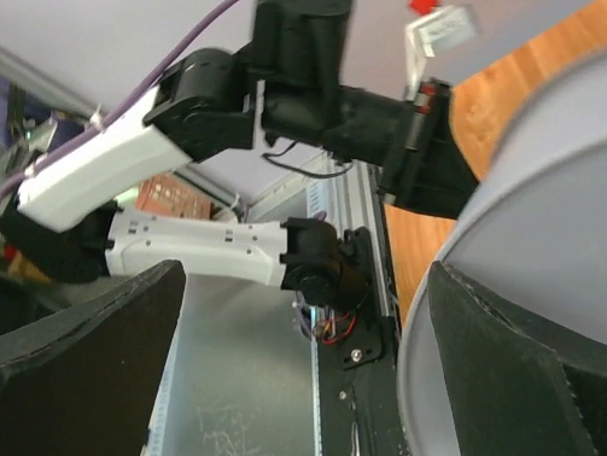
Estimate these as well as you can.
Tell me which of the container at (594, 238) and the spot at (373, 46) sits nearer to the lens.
the container at (594, 238)
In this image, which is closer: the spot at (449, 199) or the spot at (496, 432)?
the spot at (496, 432)
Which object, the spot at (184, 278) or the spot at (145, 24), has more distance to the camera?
the spot at (145, 24)
